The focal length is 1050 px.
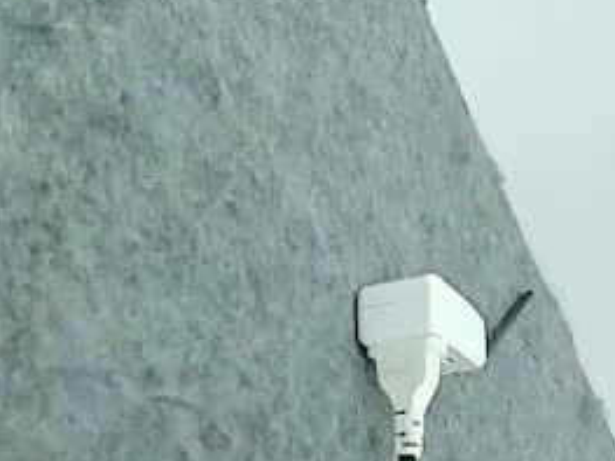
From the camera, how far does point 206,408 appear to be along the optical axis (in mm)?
268

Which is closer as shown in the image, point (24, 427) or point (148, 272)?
point (24, 427)

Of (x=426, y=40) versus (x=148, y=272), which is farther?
(x=426, y=40)

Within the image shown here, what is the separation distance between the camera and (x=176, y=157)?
0.922 ft

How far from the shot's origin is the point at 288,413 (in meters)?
0.30

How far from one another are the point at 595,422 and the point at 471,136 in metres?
0.18

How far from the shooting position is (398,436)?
33.3cm

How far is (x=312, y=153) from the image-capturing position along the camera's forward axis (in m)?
0.35

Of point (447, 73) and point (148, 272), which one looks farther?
point (447, 73)

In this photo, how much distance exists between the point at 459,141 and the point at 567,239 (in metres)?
0.09

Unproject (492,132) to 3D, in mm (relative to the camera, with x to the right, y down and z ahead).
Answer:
(83, -43, 496)

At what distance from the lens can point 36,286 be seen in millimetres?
222

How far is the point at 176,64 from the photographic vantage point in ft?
0.95

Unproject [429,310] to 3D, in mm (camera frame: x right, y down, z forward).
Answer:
(39, 26, 341)

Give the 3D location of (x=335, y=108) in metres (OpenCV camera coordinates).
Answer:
(0.009, -0.041, 0.372)

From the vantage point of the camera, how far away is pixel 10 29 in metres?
0.23

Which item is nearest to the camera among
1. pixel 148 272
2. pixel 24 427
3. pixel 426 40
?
pixel 24 427

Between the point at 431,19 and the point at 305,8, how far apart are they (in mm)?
118

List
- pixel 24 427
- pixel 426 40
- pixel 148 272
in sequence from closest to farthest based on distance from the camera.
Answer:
1. pixel 24 427
2. pixel 148 272
3. pixel 426 40

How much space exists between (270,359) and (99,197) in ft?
0.26

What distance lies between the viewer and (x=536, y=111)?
1.588 feet

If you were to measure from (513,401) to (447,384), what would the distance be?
0.236 ft
